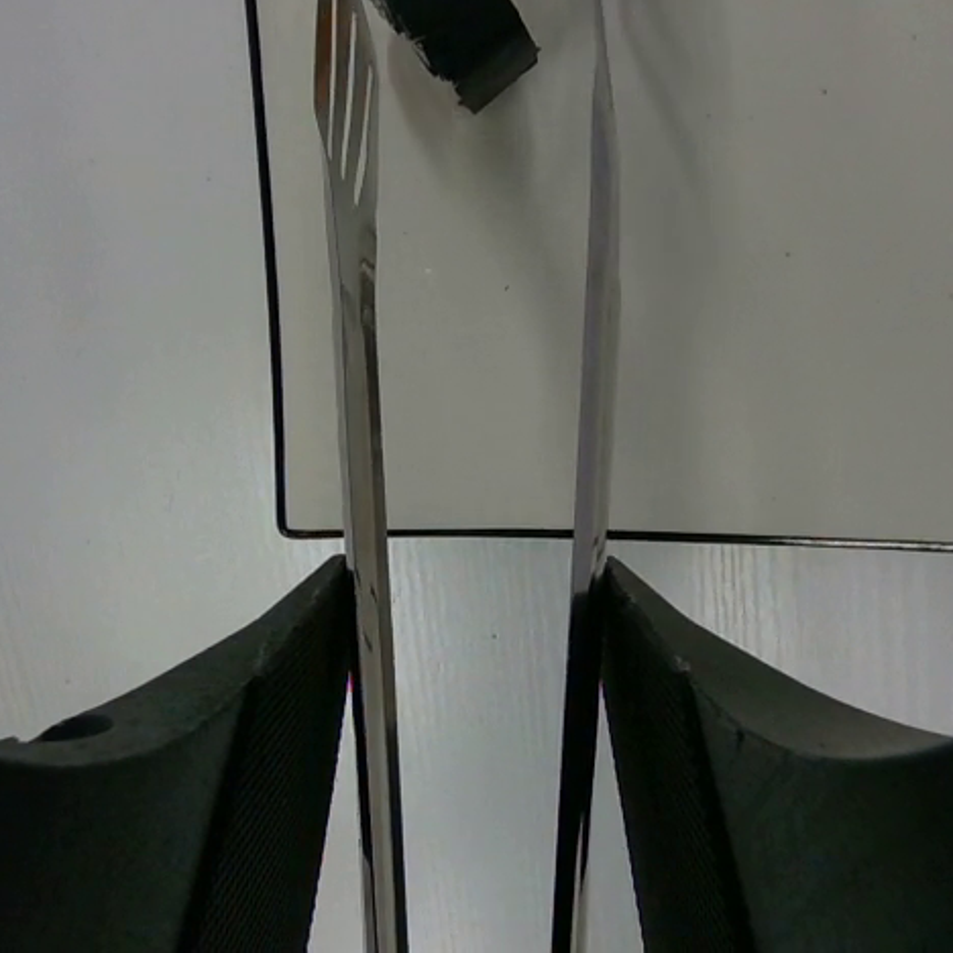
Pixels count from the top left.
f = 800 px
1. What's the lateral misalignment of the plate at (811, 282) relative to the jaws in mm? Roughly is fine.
86 to the right
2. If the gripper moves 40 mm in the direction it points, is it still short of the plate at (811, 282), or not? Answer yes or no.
yes
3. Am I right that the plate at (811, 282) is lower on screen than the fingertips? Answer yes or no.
no
